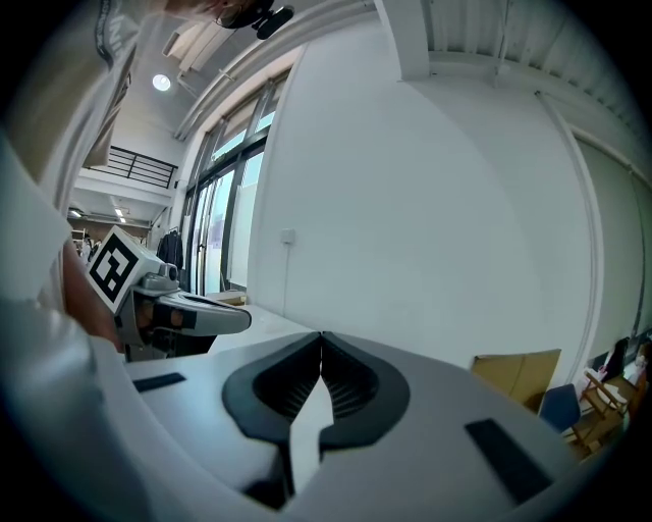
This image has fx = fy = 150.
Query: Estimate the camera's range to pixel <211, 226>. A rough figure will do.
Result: 210 centimeters
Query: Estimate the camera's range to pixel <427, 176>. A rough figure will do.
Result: 59 centimeters
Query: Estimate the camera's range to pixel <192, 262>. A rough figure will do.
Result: 246 centimeters
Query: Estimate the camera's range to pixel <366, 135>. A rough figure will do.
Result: 73 centimeters
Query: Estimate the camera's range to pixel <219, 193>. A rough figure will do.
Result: 208 centimeters
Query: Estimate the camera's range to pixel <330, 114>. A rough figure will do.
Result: 85 centimeters
